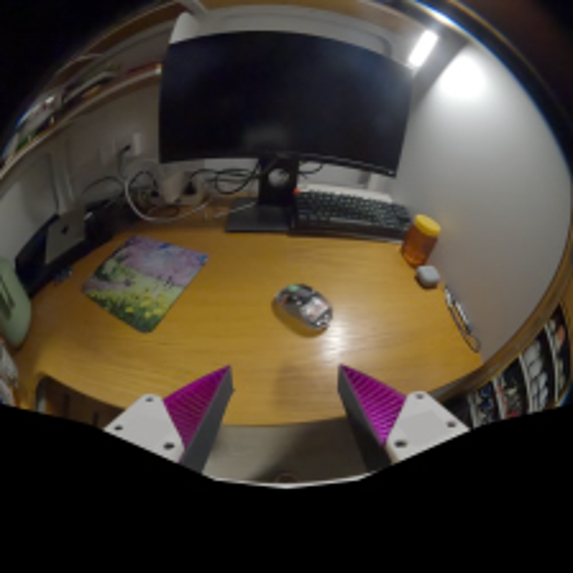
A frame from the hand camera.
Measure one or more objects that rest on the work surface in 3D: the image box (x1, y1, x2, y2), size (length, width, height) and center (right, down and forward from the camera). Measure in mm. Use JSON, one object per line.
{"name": "computer mouse", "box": [274, 284, 333, 330], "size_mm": [91, 48, 33], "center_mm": [28, 35, 359]}

